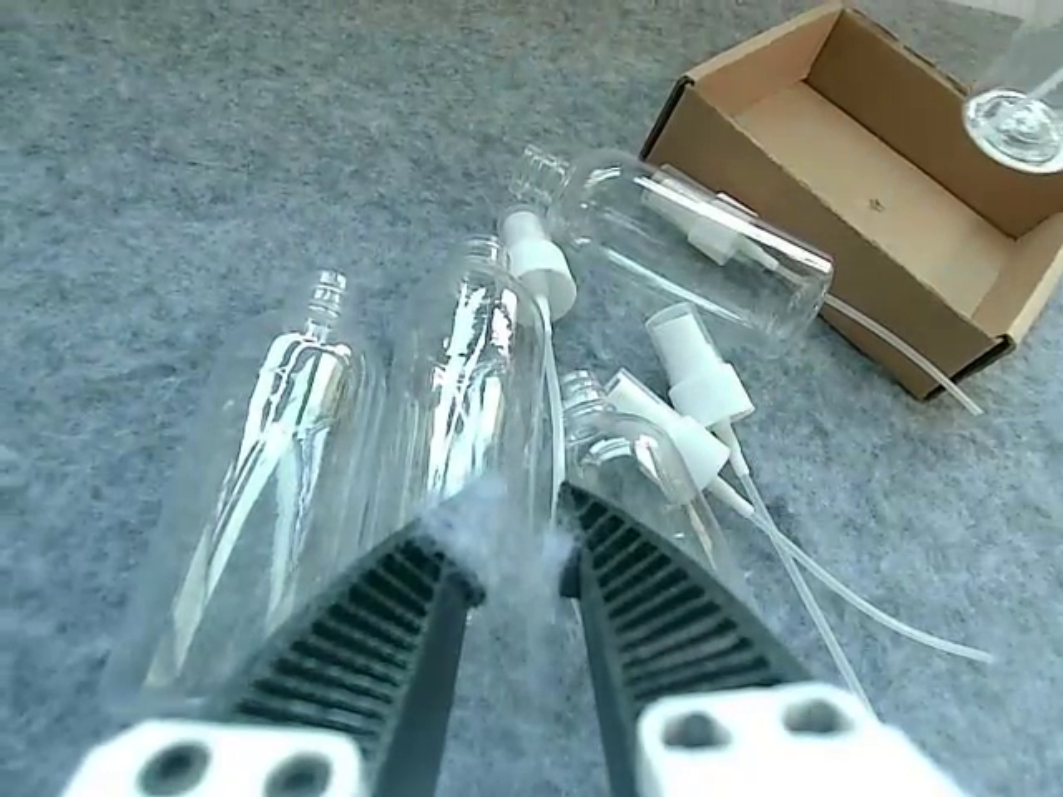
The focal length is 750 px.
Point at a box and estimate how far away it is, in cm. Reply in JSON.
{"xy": [781, 127], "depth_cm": 36.6}
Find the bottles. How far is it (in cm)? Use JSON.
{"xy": [469, 372], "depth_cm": 18.9}
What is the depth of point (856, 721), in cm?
7.5
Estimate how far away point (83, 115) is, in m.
0.241
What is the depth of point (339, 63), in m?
0.294
